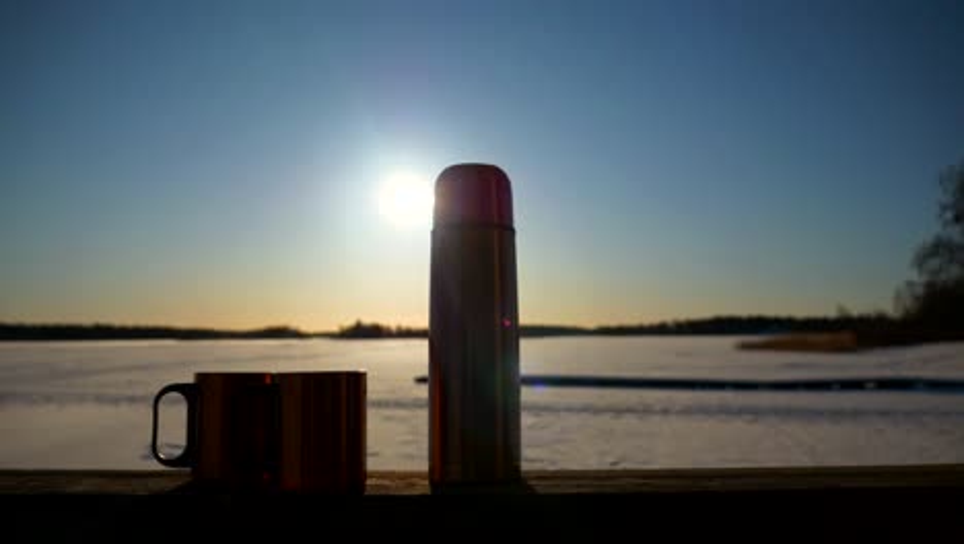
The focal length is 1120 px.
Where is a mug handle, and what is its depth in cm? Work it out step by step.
Location: (190, 425)
Endpoints: (174, 466), (182, 384)
Span in the image = √((182 − 174)² + (466 − 384)²) = 82 px
True span ≈ 6.1 cm
Depth = focal length × true span ÷ span in the image = 1120 × 6.1 ÷ 82 = 83.3 cm
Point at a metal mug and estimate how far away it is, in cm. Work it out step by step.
Location: (225, 429)
Endpoints: (207, 374), (246, 487)
Span in the image = √((246 − 207)² + (487 − 374)²) = 120 px
True span ≈ 8.8 cm
Depth = focal length × true span ÷ span in the image = 1120 × 8.8 ÷ 120 = 82.1 cm
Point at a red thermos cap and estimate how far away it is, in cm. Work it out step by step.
Location: (472, 196)
Endpoints: (435, 194), (511, 198)
Span in the image = √((511 − 435)² + (198 − 194)²) = 76 px
True span ≈ 5.9 cm
Depth = focal length × true span ÷ span in the image = 1120 × 5.9 ÷ 76 = 86.9 cm
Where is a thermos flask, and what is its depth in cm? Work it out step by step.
Location: (474, 330)
Endpoints: (474, 165), (474, 483)
Span in the image = 483 − 165 = 318 px
True span ≈ 24.5 cm
Depth = focal length × true span ÷ span in the image = 1120 × 24.5 ÷ 318 = 86.3 cm
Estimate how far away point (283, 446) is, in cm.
81.6
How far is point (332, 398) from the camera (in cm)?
81.5
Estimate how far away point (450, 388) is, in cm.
85.7
